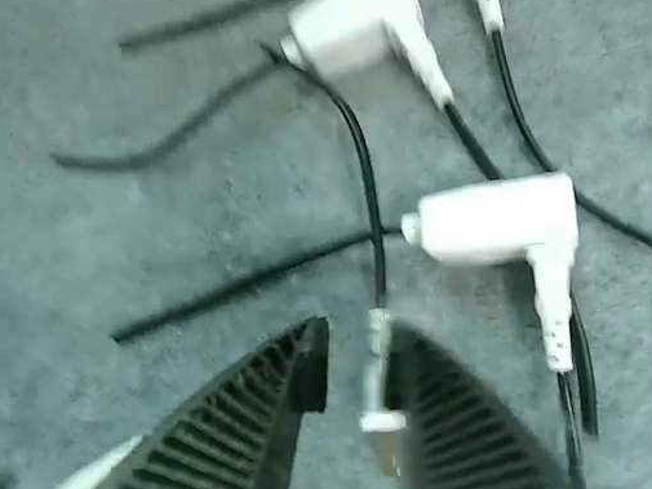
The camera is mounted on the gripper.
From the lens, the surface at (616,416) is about 178 mm away.
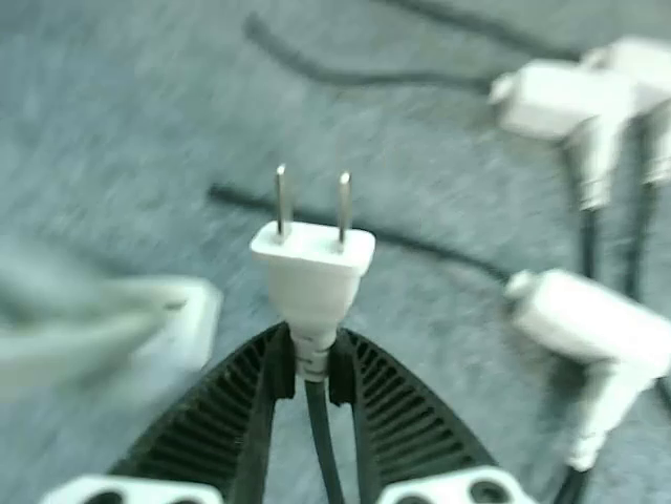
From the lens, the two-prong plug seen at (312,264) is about 89 mm away.
